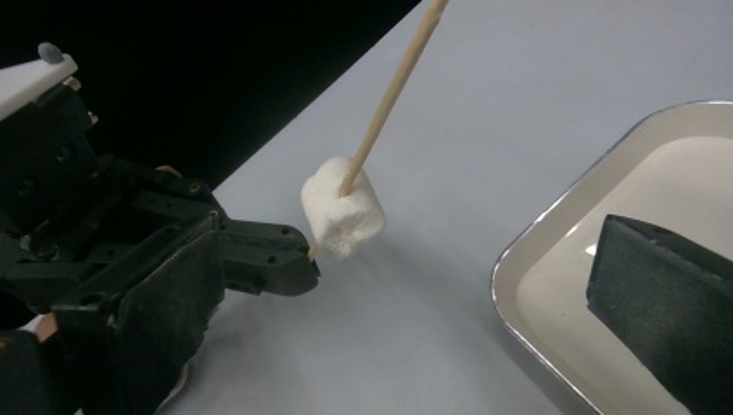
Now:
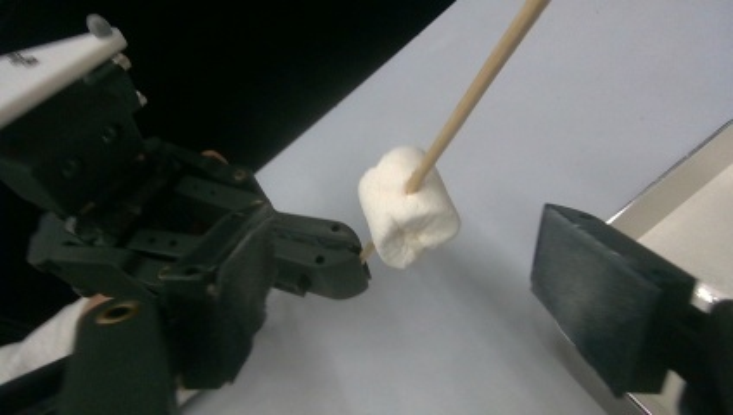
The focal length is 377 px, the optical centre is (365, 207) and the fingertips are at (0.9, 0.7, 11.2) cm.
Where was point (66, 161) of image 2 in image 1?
[21, 181]
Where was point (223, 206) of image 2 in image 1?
[179, 217]
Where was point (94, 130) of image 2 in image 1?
[48, 150]
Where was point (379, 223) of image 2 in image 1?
[318, 223]
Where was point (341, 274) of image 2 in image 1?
[292, 272]
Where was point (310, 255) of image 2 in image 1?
[263, 256]
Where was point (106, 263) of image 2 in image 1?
[64, 277]
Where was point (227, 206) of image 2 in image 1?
[182, 217]
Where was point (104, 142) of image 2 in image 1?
[58, 162]
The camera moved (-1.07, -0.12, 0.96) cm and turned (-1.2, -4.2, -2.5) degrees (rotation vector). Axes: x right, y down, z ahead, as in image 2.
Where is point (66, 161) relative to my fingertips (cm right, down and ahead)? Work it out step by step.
Same point in image 1: (21, 181)
Lens distortion: small
Corrected for the turn = (21, 181) rotated by (1.2, 4.2, 2.5) degrees = (69, 161)
Parallax in x = 69 - 66 = 3 px, too small to triangulate
Estimated depth ≈ 14.6 cm
Right of the camera = (x - centre x) * depth / focal length = (66 - 365) * 14.6 / 377 = -11.6 cm
Down from the camera = (y - centre y) * depth / focal length = (161 - 207) * 14.6 / 377 = -1.8 cm
Offset = (right, down, depth) - fingertips = (-11.6, -1.8, 14.6) - (0.9, 0.7, 11.2) = (-12.5, -2.5, 3.4) cm
If I closed now, would that point be between the fingertips? no
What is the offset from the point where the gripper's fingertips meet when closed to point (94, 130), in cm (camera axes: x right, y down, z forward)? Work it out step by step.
Same point in image 1: (48, 150)
Lens distortion: small
Corrected for the turn = (48, 150) rotated by (1.2, 4.2, 2.5) degrees = (94, 133)
Parallax in y = 133 - 130 = 3 px, too small to triangulate
Estimated depth ≈ 15.1 cm
Right of the camera = (x - centre x) * depth / focal length = (94 - 365) * 15.1 / 377 = -10.9 cm
Down from the camera = (y - centre y) * depth / focal length = (130 - 207) * 15.1 / 377 = -3.1 cm
Offset = (right, down, depth) - fingertips = (-10.9, -3.1, 15.1) - (0.9, 0.7, 11.2) = (-11.8, -3.8, 3.9) cm
If I closed now, would that point be between the fingertips? no
